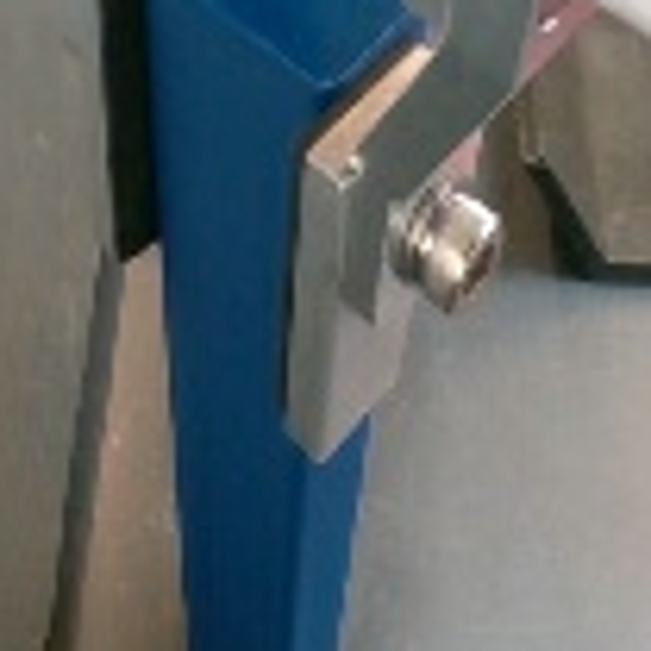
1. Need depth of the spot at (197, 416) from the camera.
about 177 millimeters
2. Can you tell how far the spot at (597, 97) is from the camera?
about 335 millimeters
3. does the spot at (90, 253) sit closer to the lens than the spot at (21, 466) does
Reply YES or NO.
NO
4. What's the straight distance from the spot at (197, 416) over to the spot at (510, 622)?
about 109 millimeters
